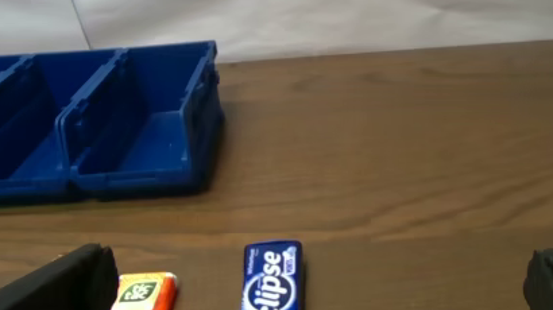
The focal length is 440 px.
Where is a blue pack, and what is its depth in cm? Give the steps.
Location: (271, 297)
Edge pixels: (243, 295), (302, 295)
Span in pixels = 302 - 243 = 59 px
Real span ~ 3.5 cm
Distance from the camera = focal length * real span / span in pixels = 440 * 3.5 / 59 = 26.1 cm
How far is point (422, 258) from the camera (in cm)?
30.8
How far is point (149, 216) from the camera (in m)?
0.360
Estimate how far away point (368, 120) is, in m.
0.471
